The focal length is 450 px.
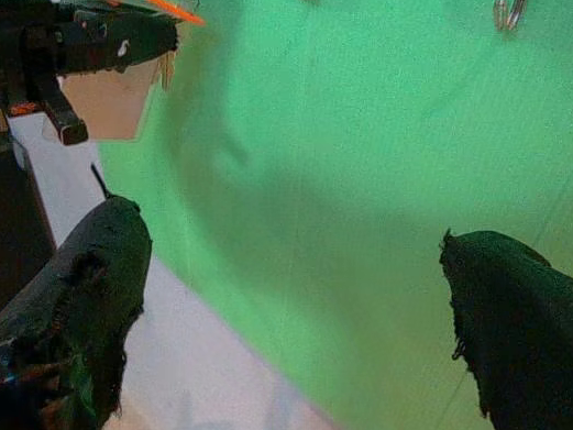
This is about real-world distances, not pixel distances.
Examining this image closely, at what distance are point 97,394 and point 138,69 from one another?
8.90 inches

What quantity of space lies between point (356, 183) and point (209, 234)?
0.16 metres

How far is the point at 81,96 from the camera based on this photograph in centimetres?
24.1

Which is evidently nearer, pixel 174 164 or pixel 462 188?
pixel 462 188

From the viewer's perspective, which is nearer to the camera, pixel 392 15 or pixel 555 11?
pixel 555 11

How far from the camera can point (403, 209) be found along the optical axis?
217 millimetres

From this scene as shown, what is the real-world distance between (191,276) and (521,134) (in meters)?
0.30

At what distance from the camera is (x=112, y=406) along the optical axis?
7.5cm

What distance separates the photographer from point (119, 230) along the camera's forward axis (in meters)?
0.08

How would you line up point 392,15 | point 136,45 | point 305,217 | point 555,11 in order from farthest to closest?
point 305,217, point 136,45, point 392,15, point 555,11

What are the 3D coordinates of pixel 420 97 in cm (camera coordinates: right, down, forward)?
(5.6, -4.9, 18.8)

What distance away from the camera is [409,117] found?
0.20m

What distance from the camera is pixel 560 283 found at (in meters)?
0.08

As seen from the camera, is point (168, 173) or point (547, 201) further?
point (168, 173)

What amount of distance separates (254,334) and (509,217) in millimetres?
236

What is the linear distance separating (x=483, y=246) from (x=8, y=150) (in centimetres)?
75.7

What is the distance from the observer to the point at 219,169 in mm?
305

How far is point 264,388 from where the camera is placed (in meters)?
0.39

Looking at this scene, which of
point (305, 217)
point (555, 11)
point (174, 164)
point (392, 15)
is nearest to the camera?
point (555, 11)

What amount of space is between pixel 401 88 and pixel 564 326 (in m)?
0.14

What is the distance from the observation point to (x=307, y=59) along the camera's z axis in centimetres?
21.9

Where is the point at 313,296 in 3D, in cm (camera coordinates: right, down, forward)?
(1.7, 5.2, 29.0)

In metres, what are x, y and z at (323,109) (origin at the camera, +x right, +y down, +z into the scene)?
(0.019, -0.053, 0.225)
